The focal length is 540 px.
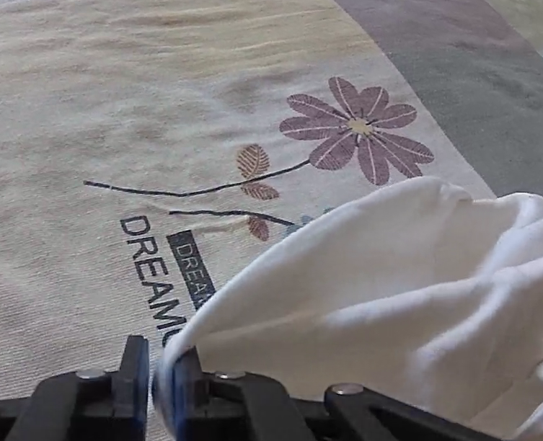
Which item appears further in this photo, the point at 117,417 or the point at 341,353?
the point at 341,353

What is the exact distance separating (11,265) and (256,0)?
315mm

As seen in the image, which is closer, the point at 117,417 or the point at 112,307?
the point at 117,417

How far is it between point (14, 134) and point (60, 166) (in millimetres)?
37

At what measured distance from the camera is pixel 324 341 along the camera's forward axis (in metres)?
0.161

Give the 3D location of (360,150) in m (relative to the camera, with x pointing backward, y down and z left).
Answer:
(-0.344, -0.045, -0.059)

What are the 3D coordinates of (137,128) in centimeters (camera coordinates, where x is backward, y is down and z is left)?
(-30.4, -5.4, 7.7)

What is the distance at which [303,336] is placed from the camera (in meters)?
0.159

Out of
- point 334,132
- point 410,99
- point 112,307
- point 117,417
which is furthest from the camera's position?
point 410,99

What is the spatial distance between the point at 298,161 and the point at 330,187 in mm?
26

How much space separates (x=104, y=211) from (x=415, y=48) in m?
0.317

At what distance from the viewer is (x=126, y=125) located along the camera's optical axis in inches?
11.92

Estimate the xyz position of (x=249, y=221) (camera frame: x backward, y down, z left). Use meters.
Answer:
(-0.283, 0.001, 0.012)

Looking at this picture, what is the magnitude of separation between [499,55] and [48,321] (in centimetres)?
47.4

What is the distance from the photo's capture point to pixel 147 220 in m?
0.265

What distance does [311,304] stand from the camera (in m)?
0.166

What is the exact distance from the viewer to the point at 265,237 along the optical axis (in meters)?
0.280

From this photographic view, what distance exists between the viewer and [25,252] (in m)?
0.232

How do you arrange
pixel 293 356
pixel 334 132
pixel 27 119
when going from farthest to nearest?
pixel 334 132 → pixel 27 119 → pixel 293 356

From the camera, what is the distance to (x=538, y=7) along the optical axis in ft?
2.069

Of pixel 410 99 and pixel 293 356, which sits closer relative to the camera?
pixel 293 356

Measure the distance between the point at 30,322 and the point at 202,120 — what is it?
0.544 ft

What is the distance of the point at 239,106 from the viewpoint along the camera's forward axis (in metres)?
0.341
